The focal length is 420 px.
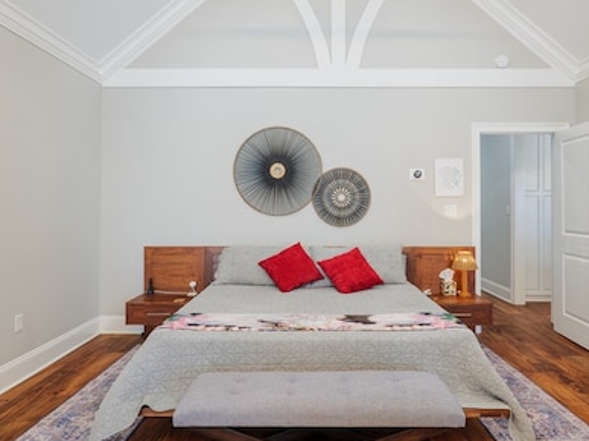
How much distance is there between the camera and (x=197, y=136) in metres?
4.28

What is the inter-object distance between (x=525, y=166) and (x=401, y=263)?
9.07 ft

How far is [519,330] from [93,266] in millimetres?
4327

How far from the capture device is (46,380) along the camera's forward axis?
3.22 metres

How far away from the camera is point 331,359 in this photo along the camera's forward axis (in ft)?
7.50

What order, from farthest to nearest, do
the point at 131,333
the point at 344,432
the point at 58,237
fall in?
the point at 131,333
the point at 58,237
the point at 344,432

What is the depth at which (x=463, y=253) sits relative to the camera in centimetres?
397

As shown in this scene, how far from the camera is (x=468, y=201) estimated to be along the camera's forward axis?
420cm

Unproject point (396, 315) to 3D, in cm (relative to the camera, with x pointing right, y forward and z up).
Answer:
(66, 270, -61)

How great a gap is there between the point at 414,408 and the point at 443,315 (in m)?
1.03

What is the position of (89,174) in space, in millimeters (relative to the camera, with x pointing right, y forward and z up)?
(-1973, 4112, 458)

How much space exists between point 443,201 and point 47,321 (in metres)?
3.74

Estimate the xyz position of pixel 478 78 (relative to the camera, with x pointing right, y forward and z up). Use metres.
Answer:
(1.89, 4.14, 1.46)

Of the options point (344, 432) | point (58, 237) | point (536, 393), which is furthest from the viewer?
point (58, 237)

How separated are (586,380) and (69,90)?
483 cm

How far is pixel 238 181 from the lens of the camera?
4.28m

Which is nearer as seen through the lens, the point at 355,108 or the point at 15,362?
the point at 15,362

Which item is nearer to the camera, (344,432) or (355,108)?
(344,432)

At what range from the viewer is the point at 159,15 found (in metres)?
4.07

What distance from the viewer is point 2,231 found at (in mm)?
3015

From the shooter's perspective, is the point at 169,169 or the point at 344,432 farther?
the point at 169,169

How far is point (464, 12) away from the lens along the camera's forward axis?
401 cm

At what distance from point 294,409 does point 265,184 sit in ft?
8.99
